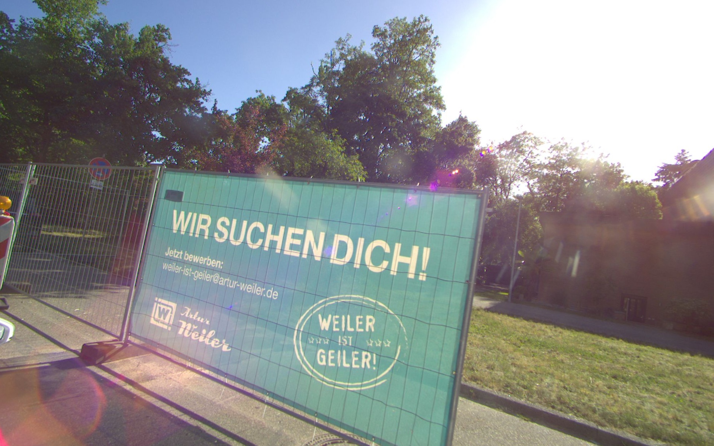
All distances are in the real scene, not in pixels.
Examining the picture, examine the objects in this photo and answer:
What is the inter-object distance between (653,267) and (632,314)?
7.98 feet

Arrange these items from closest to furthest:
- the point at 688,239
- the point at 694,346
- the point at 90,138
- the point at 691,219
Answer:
the point at 694,346
the point at 688,239
the point at 90,138
the point at 691,219

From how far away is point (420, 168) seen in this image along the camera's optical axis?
22.3m

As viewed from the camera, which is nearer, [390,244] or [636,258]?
[390,244]

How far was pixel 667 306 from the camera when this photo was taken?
15.7m

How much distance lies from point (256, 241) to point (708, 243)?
22.2 metres

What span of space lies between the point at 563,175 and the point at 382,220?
48.3 m

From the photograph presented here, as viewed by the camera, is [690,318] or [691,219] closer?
[690,318]

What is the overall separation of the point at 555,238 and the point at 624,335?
9.23 m

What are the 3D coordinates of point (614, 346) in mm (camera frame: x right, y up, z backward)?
(6160, -2628, -8831)

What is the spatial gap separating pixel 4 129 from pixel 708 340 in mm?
36918

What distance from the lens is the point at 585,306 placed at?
19.3 meters

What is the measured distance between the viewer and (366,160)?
20.7 meters

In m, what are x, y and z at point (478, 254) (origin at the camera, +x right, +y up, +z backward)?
(0.80, -0.14, -2.43)

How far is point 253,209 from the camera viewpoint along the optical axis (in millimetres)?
3375

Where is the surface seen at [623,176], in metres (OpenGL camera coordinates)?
(29.72, 6.13, -41.18)

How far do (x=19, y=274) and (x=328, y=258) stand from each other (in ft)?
26.1

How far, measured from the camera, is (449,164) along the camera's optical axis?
23459 mm

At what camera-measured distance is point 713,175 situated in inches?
703

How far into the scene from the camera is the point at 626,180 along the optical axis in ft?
134

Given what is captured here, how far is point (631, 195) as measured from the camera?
33.8m

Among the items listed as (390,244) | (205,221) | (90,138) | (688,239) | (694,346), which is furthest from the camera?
(90,138)

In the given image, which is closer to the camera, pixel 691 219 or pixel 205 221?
pixel 205 221
